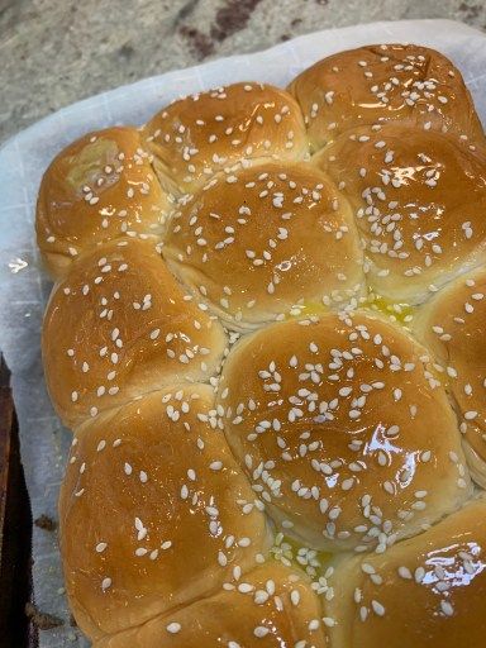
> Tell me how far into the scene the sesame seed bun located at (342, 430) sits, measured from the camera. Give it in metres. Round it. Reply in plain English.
In camera coordinates, the sesame seed bun located at (342, 430) has a depth of 0.27 metres.
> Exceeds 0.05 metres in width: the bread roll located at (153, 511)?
Yes
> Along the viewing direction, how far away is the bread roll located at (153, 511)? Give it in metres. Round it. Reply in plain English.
The image puts the bread roll located at (153, 511) at a depth of 0.27 metres.
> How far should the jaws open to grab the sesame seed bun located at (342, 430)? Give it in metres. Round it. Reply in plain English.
The real width of the sesame seed bun located at (342, 430) is roughly 0.07 metres.
